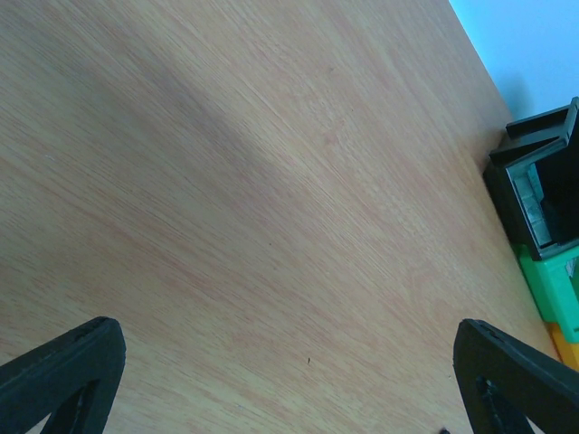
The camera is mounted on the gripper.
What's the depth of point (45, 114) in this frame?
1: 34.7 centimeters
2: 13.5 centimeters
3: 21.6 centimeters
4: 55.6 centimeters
2

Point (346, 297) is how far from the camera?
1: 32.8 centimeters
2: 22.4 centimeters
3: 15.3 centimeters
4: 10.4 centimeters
2

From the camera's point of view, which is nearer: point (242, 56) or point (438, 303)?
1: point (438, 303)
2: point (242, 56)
2

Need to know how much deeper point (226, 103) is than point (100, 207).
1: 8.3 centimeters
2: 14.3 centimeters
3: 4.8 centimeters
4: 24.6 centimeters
3

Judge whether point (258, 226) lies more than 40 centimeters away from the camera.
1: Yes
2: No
2

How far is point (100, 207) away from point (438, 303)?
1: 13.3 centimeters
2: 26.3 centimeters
2

